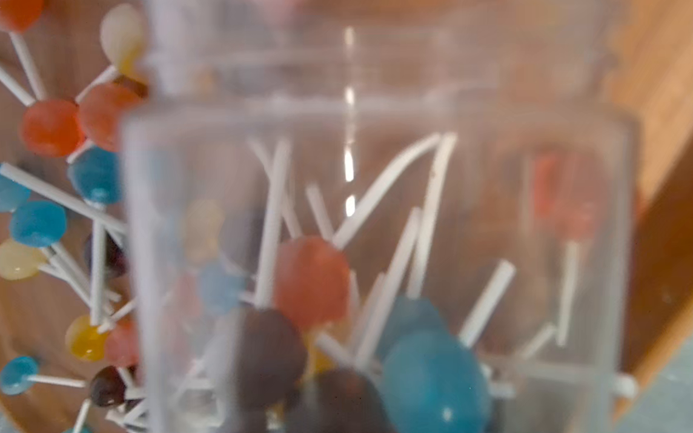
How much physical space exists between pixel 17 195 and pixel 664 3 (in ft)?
0.570

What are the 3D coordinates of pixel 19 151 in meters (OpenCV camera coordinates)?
(-0.104, -0.020, 0.134)

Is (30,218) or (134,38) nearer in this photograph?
(134,38)

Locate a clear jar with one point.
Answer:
[378,209]

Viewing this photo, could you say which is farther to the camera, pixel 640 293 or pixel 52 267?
pixel 52 267

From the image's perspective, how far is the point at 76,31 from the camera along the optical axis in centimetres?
10.3

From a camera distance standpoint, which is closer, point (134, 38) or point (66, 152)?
point (134, 38)

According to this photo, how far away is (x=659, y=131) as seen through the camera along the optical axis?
0.066 metres

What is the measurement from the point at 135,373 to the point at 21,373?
0.306 feet

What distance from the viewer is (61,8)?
0.101 meters

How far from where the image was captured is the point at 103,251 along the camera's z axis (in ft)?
0.448

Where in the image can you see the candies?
[427,391]

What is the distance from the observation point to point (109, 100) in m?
0.103

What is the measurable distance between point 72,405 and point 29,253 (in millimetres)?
105

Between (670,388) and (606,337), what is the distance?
0.064ft

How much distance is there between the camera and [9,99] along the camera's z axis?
0.124 metres

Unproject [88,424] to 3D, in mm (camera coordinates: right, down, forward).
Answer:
(-131, 98, 221)

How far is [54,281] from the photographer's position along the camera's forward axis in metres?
0.163

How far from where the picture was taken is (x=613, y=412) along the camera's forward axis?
0.305 ft
